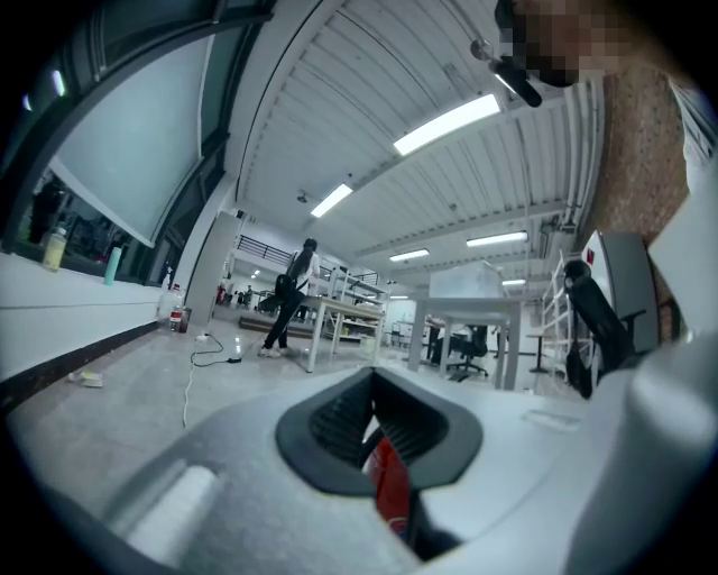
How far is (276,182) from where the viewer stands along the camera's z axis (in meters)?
2.704

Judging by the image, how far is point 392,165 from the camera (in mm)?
2042

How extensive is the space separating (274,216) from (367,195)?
99.00 inches

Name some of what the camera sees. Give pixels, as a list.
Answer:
- extinguisher (388, 491)

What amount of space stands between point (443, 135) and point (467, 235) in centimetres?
246.3

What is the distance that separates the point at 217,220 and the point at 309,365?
103.26 inches

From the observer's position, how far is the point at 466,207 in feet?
8.592

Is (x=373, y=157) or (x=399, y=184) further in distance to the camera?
(x=399, y=184)

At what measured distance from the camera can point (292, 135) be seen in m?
1.788

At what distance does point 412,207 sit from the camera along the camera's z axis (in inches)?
116.13

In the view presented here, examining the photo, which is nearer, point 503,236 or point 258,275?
point 503,236

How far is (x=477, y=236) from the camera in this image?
10.878 feet

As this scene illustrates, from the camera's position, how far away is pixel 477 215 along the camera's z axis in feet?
8.948

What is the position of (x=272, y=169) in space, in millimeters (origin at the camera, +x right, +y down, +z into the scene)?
(-1651, -2032, 2390)

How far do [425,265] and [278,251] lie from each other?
189.78 inches

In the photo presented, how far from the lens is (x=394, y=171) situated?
2081 mm

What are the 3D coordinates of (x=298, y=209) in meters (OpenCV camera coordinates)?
(-1.518, -1.703, 3.466)

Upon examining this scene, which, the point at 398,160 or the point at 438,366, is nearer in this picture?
the point at 398,160
